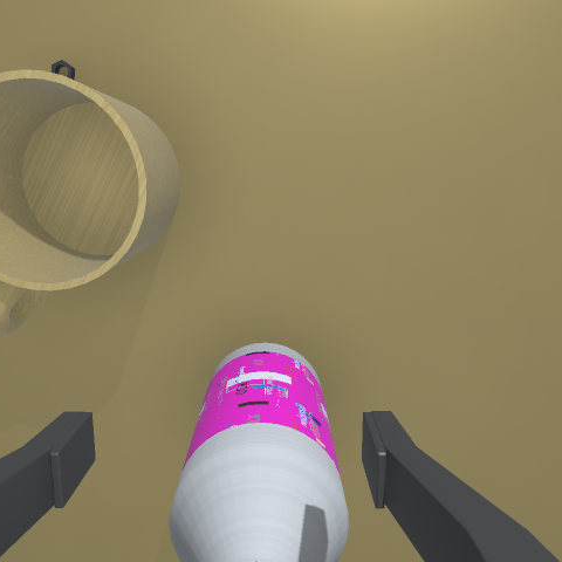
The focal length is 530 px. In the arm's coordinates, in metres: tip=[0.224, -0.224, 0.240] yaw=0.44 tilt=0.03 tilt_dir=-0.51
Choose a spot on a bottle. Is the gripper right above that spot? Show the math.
Bottle: at (261, 466)
Spot straight below the gripper: (252, 296)
Gap right in the image: about 0.007 m
Gap up in the image: about -0.031 m
Image right, in the arm's axes = (cos(yaw), sin(yaw)) = (cos(0.44), sin(0.44)) = (0.905, 0.426)
Image up, in the arm's axes = (-sin(yaw), cos(yaw)) = (-0.426, 0.905)
Move = gap right * image right + gap up * image up = 0.007 * (0.905, 0.426) + (-0.031) * (-0.426, 0.905) = (0.020, -0.025) m
Target = tip + move = (0.224, -0.224) + (0.020, -0.025) = (0.244, -0.249) m
Length of the move = sqrt(0.020^2 + (-0.025)^2) = 0.032 m
Lined up (within 0.02 m)? 0.032 >= 0.02, so no
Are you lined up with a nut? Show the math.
Nut: at (60, 66)
Spot straight below the gripper: (252, 296)
Gap right in the image: about -0.094 m
Gap up in the image: about 0.119 m
Image right, in the arm's axes = (cos(yaw), sin(yaw)) = (cos(0.44), sin(0.44)) = (0.905, 0.426)
Image up, in the arm's axes = (-sin(yaw), cos(yaw)) = (-0.426, 0.905)
Move = gap right * image right + gap up * image up = -0.094 * (0.905, 0.426) + 0.119 * (-0.426, 0.905) = (-0.136, 0.068) m
Target = tip + move = (0.224, -0.224) + (-0.136, 0.068) = (0.088, -0.156) m
Length of the move = sqrt((-0.136)^2 + 0.068^2) = 0.152 m
Lined up (within 0.02 m)? 0.152 >= 0.02, so no
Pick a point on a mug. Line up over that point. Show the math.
Mug: at (47, 185)
Spot straight below the gripper: (252, 296)
Gap right in the image: about -0.106 m
Gap up in the image: about 0.061 m
Image right, in the arm's axes = (cos(yaw), sin(yaw)) = (cos(0.44), sin(0.44)) = (0.905, 0.426)
Image up, in the arm's axes = (-sin(yaw), cos(yaw)) = (-0.426, 0.905)
Move = gap right * image right + gap up * image up = -0.106 * (0.905, 0.426) + 0.061 * (-0.426, 0.905) = (-0.122, 0.010) m
Target = tip + move = (0.224, -0.224) + (-0.122, 0.010) = (0.102, -0.214) m
Length of the move = sqrt((-0.122)^2 + 0.010^2) = 0.122 m
Lined up before moving (within 0.02 m)? 0.122 >= 0.02, so no
